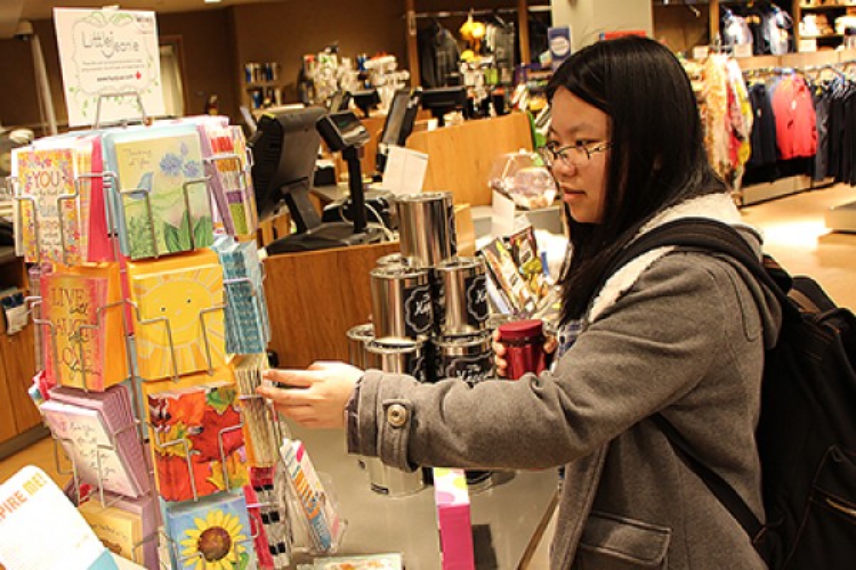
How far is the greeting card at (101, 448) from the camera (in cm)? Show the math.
Endpoints: (41, 414), (146, 465)
True size ≈ 18.1 cm
Apparent size = √((146 - 41)² + (465 - 414)²) = 117 px
Focal length ≈ 920 px
Depth = focal length · true size / apparent size = 920 · 18.1 / 117 = 142.3 cm
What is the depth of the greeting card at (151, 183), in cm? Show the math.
Endpoints: (155, 122), (175, 254)
True size ≈ 19.5 cm
Apparent size = √((175 - 155)² + (254 - 122)²) = 134 px
Depth = focal length · true size / apparent size = 920 · 19.5 / 134 = 133.9 cm
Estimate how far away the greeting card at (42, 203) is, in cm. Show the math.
Endpoints: (43, 147), (49, 263)
True size ≈ 18.1 cm
Apparent size = √((49 - 43)² + (263 - 147)²) = 116 px
Depth = focal length · true size / apparent size = 920 · 18.1 / 116 = 143.6 cm
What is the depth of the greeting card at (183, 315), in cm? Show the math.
Endpoints: (177, 254), (177, 377)
True size ≈ 17.9 cm
Apparent size = 377 - 254 = 123 px
Depth = focal length · true size / apparent size = 920 · 17.9 / 123 = 133.9 cm
